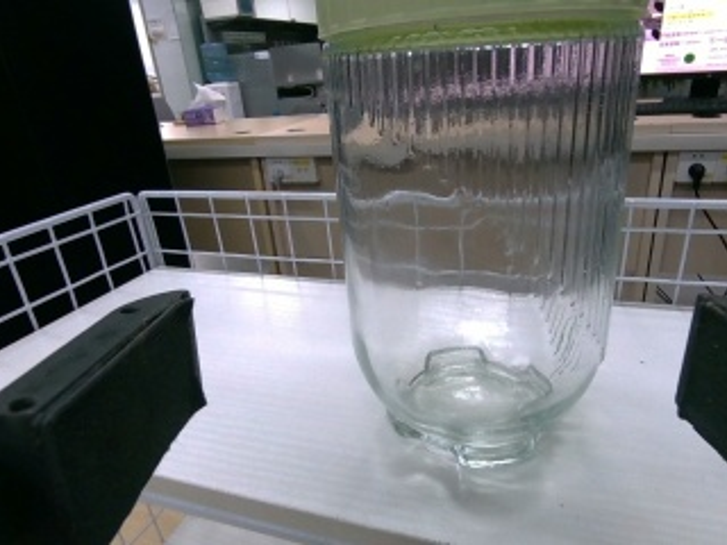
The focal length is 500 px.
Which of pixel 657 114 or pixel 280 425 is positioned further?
pixel 657 114

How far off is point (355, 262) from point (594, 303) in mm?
65

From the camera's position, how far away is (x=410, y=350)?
0.436 feet

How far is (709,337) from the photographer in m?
0.081

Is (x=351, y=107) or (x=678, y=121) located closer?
(x=351, y=107)

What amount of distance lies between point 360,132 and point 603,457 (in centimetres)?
12.2

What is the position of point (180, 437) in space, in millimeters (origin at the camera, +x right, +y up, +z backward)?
(-64, -58, -175)

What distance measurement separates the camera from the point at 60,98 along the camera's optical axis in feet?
4.049

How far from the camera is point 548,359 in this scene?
0.419ft

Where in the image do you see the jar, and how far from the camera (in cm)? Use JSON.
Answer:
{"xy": [485, 248], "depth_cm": 11.7}

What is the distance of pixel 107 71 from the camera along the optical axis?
1179 millimetres

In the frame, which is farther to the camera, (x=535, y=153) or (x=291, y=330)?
(x=291, y=330)

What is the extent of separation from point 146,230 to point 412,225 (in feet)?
0.830

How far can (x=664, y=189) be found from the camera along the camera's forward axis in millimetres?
1267

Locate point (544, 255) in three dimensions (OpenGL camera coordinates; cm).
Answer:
(4.4, 0.4, -11.7)

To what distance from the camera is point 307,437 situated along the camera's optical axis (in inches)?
6.71

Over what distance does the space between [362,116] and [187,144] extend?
1.718 meters

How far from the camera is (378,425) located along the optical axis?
0.172m
